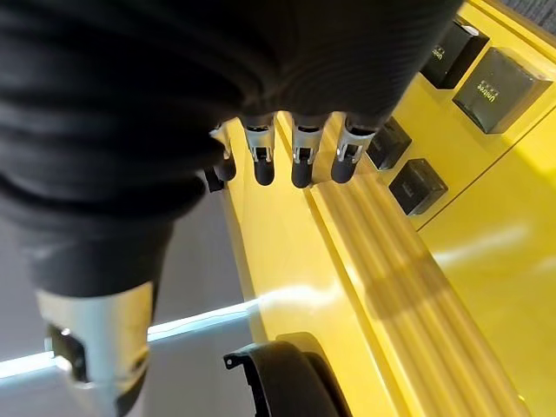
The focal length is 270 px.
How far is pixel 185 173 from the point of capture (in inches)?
2.47

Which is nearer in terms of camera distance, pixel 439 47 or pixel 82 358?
pixel 82 358

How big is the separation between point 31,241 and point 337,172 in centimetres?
14.7

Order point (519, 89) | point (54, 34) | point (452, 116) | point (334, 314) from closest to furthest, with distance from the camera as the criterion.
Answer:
point (54, 34)
point (334, 314)
point (519, 89)
point (452, 116)

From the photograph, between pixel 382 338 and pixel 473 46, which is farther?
pixel 473 46

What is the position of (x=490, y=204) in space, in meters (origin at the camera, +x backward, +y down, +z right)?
(-0.530, -0.033, 0.436)

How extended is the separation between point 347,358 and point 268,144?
0.495 ft

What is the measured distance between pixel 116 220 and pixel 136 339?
0.05m

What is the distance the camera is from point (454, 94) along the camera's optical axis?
1.783 ft

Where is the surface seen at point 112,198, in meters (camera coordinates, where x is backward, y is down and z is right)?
(-0.054, -0.005, -0.030)

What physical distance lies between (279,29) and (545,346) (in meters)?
0.71

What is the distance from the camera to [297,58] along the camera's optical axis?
7.3 centimetres

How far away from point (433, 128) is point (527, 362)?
506mm

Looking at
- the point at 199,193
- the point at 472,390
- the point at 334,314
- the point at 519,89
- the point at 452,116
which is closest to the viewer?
the point at 199,193

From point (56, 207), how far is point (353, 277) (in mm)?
166

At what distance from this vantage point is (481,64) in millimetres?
459

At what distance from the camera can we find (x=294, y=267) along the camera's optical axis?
0.861 ft

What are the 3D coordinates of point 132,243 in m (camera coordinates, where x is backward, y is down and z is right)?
(-0.061, 0.005, -0.029)

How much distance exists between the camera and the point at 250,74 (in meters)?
0.07

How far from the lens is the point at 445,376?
0.490ft

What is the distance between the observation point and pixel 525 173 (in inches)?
18.33

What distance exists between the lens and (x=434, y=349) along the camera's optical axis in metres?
0.16
